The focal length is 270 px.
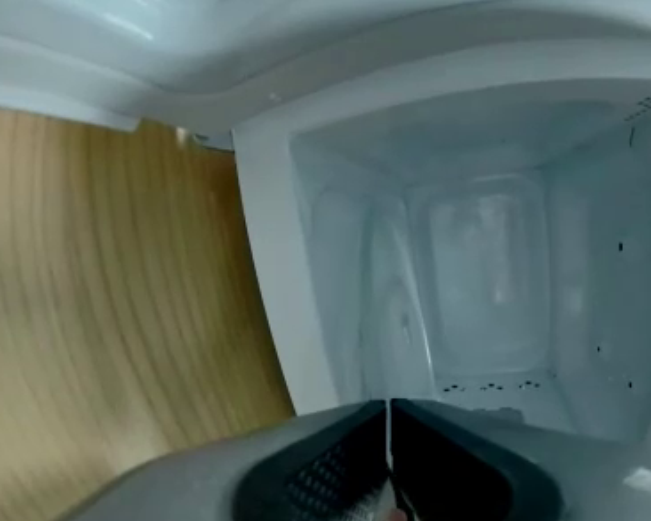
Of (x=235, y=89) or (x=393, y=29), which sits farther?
(x=235, y=89)

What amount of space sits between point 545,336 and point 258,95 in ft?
1.252

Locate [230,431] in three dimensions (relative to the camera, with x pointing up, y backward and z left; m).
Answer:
(-0.080, -0.115, 0.048)

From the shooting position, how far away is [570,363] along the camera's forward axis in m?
0.210

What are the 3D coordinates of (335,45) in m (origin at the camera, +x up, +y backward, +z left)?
(0.055, -0.060, 0.000)

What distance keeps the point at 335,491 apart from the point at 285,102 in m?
0.130

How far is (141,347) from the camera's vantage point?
3.57 inches

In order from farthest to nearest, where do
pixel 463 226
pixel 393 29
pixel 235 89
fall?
pixel 463 226, pixel 235 89, pixel 393 29

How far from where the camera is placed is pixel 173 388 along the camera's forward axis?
0.321ft

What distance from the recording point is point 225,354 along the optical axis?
122mm

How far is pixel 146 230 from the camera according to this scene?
10.0 centimetres

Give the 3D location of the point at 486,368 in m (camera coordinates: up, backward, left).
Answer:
(-0.149, -0.305, -0.215)

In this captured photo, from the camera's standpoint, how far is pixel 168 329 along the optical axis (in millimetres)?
102

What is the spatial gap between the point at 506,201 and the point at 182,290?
1.063 ft

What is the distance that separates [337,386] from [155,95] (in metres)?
0.126

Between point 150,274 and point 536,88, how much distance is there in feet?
0.518

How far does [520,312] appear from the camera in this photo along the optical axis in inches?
10.90

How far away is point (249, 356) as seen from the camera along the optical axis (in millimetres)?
134

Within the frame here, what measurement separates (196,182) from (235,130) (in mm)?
33

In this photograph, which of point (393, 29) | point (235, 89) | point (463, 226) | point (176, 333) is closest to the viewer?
point (393, 29)

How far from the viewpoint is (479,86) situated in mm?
70

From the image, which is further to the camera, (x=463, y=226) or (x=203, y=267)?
(x=463, y=226)

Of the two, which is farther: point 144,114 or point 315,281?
point 315,281
